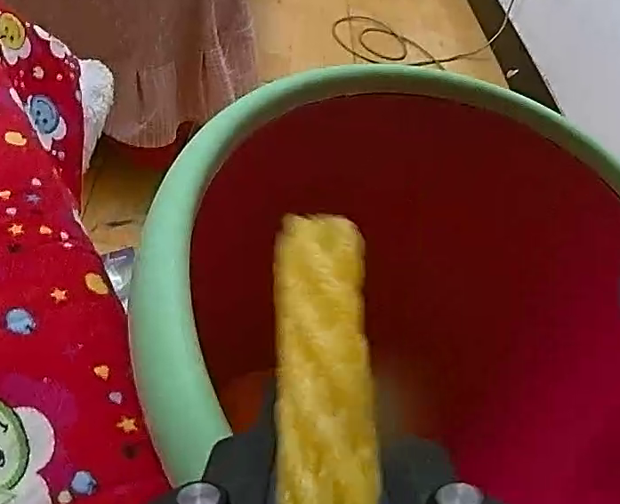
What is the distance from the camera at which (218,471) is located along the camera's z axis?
0.268ft

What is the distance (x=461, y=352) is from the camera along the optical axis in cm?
33.2

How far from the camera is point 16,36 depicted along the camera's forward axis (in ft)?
0.952

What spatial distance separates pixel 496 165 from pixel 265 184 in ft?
0.395

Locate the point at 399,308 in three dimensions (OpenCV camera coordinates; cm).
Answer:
(5.4, 3.5, 32.8)

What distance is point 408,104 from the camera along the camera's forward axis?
237 millimetres

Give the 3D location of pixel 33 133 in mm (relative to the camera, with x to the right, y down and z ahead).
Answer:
(-112, -47, 197)

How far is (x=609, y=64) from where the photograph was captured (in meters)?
1.072

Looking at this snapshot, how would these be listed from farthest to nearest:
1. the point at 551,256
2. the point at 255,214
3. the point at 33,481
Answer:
the point at 551,256, the point at 255,214, the point at 33,481

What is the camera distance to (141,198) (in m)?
0.840

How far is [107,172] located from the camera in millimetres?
843

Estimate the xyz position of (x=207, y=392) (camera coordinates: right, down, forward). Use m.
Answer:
(-0.022, 0.030, 0.115)

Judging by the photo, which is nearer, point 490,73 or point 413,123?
point 413,123

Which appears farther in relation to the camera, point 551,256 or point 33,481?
point 551,256

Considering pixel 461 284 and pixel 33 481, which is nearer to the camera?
pixel 33 481

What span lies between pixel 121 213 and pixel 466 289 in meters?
0.644

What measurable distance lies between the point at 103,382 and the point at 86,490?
3.0cm

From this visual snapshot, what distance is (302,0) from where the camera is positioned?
1466 millimetres

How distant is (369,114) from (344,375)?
0.175 meters

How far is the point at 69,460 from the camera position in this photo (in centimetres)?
11.7

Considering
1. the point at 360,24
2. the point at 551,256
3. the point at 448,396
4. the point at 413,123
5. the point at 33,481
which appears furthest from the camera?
the point at 360,24

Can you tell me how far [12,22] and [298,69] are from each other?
1004mm

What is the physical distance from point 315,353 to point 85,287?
0.338 feet
